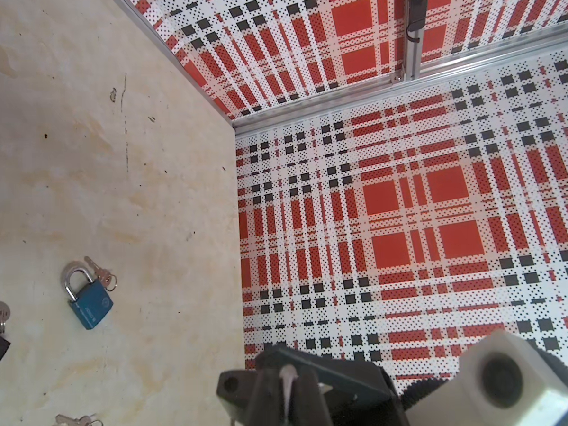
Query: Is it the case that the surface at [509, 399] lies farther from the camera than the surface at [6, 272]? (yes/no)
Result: No
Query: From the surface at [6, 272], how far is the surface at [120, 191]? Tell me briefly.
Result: Estimated: 16.1 centimeters.
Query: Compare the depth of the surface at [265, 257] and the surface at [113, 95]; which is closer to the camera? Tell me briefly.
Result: The surface at [113, 95], by the look of it.
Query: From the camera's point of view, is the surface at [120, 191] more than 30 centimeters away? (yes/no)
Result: Yes
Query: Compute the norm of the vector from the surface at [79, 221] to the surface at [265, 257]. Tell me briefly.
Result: Close to 47.6 centimeters.
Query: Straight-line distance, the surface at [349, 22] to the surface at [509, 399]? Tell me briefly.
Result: My estimate is 63.5 centimeters.
